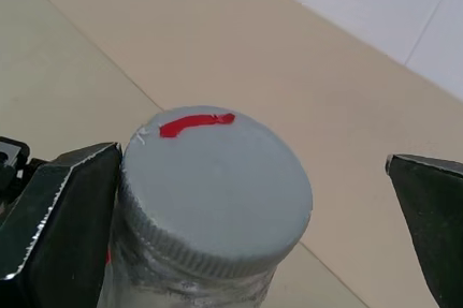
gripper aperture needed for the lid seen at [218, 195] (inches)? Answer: 1.6 in
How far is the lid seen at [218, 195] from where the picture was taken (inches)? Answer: 3.3 in
